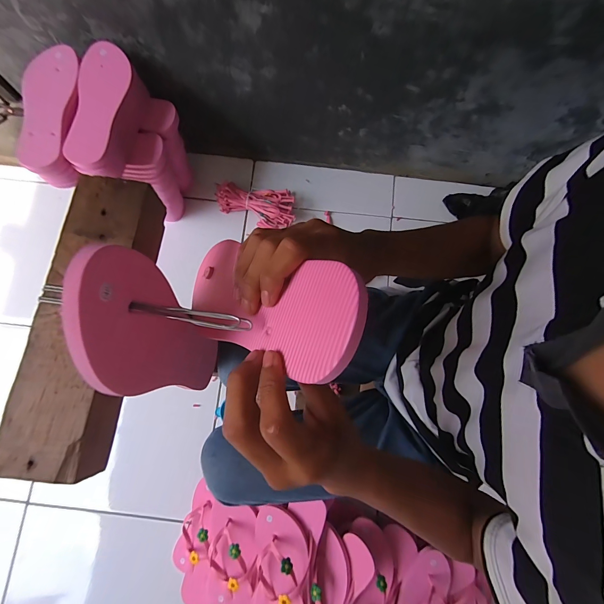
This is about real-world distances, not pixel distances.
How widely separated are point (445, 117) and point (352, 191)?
0.881ft

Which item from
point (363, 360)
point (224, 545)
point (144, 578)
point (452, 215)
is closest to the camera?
point (363, 360)

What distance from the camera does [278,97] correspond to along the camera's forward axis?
0.660 meters

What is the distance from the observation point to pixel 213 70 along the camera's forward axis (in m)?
0.620

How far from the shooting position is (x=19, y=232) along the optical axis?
842 millimetres

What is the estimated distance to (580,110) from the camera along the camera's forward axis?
0.590 m

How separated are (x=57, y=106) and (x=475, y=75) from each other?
29.62 inches

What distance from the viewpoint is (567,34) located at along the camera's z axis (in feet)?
1.543

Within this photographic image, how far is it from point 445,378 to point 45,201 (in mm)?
1067

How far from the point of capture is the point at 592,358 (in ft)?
0.577

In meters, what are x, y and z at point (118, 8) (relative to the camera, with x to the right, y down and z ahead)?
(-0.316, -0.506, 0.531)

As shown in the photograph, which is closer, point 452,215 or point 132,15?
point 132,15

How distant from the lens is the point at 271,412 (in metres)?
0.174

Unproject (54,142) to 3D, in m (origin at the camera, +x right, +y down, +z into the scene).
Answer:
(-0.437, -0.282, 0.543)

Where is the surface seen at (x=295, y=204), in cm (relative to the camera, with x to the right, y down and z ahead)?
(-1.7, -26.5, 83.9)

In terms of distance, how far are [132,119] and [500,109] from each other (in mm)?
731

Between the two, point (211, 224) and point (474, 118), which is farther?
point (211, 224)

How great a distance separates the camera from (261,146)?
801 millimetres

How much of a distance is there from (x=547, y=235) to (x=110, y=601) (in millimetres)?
1260

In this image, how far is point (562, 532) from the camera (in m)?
0.191

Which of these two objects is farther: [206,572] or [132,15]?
[206,572]

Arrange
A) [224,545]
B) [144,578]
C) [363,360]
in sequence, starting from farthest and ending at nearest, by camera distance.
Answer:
[144,578] > [224,545] > [363,360]

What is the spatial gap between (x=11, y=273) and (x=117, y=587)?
0.914 m
